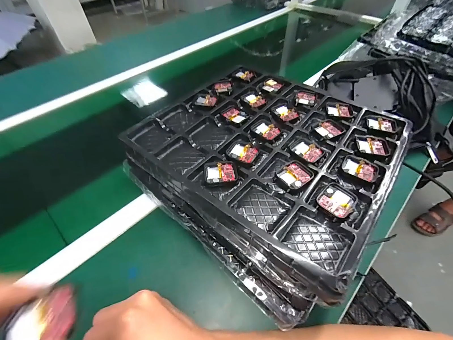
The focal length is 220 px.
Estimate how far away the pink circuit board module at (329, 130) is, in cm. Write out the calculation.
Opposite edges: (317, 123), (338, 136)
True size ≈ 3.8 cm
Apparent size = √((338 − 317)² + (136 − 123)²) = 25 px
Depth = focal length × true size ÷ apparent size = 220 × 3.8 ÷ 25 = 33.4 cm
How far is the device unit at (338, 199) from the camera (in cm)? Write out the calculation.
Opposite edges: (321, 191), (352, 212)
True size ≈ 4.3 cm
Apparent size = √((352 − 321)² + (212 − 191)²) = 37 px
Depth = focal length × true size ÷ apparent size = 220 × 4.3 ÷ 37 = 25.6 cm
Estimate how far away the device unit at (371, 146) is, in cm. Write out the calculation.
Opposite edges: (356, 144), (388, 148)
True size ≈ 4.7 cm
Apparent size = √((388 − 356)² + (148 − 144)²) = 32 px
Depth = focal length × true size ÷ apparent size = 220 × 4.7 ÷ 32 = 32.3 cm
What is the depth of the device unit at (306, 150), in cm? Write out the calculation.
Opposite edges: (293, 142), (320, 158)
True size ≈ 4.4 cm
Apparent size = √((320 − 293)² + (158 − 142)²) = 31 px
Depth = focal length × true size ÷ apparent size = 220 × 4.4 ÷ 31 = 31.2 cm
